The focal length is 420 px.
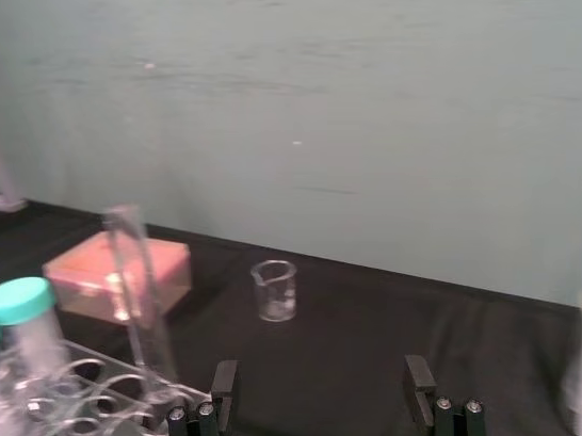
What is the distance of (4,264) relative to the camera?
21.02 inches

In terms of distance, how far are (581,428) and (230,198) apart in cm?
72.8

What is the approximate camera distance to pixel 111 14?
2.750 feet

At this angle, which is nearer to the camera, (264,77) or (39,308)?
(39,308)

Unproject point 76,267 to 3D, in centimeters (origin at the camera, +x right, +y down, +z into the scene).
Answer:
(-21.3, 4.9, 41.6)

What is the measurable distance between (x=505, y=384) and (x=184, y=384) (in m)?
0.261

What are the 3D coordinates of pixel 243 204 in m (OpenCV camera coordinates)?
(-0.100, -0.029, 0.895)

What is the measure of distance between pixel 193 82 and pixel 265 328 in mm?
581

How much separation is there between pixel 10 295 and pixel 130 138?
30.18 inches

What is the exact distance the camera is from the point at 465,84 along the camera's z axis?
619mm

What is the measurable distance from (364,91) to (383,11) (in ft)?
0.394

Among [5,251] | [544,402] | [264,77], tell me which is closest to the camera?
[544,402]

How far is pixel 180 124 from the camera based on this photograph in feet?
2.882

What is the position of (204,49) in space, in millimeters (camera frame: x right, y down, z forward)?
(-161, -312, 781)

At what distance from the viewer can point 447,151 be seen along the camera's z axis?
2.195ft

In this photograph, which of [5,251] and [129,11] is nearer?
[5,251]

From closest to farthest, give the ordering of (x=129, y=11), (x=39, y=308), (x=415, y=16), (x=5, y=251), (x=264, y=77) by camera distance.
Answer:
(x=39, y=308) < (x=5, y=251) < (x=415, y=16) < (x=264, y=77) < (x=129, y=11)

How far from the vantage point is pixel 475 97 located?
0.620m

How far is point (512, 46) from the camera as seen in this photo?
575 mm

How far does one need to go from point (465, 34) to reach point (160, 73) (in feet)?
1.866

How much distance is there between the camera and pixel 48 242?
0.586 metres

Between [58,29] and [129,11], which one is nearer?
[129,11]

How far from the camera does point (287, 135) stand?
78.3 centimetres
